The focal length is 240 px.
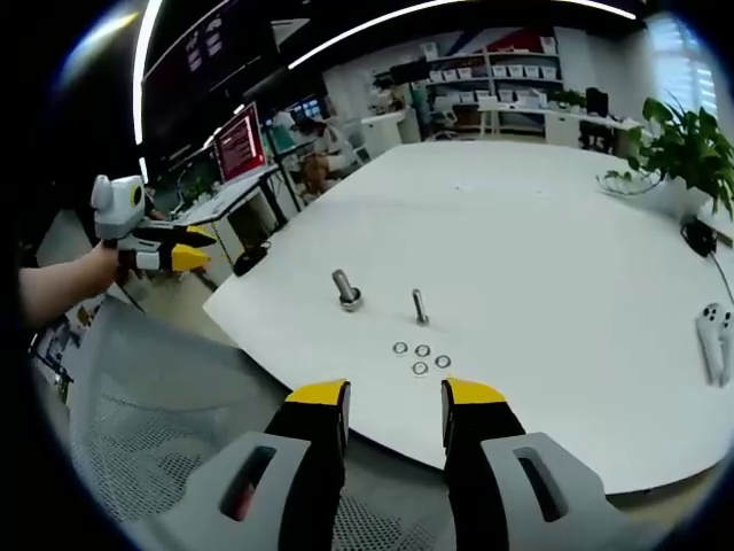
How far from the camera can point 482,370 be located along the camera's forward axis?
0.809 ft

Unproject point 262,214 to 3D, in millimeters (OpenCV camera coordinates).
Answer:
(-1191, -585, 2085)

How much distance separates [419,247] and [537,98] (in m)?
3.402

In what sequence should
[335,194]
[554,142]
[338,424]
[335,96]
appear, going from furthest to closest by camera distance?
[335,96]
[554,142]
[335,194]
[338,424]

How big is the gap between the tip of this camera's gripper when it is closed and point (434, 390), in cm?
14.5

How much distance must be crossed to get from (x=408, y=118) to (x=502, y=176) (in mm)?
3872

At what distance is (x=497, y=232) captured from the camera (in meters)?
0.424

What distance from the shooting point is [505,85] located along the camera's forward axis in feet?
11.526

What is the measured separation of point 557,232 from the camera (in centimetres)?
37.7

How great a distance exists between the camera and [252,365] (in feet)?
1.125

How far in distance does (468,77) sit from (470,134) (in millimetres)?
1587

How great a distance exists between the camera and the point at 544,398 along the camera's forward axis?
0.638 feet

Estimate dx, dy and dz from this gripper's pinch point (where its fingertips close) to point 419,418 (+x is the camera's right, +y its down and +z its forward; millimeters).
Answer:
(25, 98, 97)

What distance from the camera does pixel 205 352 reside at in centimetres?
31.2

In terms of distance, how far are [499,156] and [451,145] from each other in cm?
31.4

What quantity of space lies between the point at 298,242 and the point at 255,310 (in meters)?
0.229

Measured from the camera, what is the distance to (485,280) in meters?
0.345

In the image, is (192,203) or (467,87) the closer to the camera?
(192,203)

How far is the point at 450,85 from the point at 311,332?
6071mm

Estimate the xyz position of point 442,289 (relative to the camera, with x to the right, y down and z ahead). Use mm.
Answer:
(85, 23, 355)

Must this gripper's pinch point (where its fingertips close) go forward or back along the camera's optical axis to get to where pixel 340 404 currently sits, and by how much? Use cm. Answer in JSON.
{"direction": "back", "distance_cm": 4.5}

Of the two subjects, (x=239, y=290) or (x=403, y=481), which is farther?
(x=239, y=290)

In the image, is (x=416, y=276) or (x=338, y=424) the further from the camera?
(x=416, y=276)

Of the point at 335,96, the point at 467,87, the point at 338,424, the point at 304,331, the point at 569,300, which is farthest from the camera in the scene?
the point at 335,96

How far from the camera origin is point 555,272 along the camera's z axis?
31.4 cm

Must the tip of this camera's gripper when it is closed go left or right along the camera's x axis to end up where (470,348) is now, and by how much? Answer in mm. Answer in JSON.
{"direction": "right", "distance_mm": 92}

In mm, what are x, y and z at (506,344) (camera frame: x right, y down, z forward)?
(146, 85, 259)
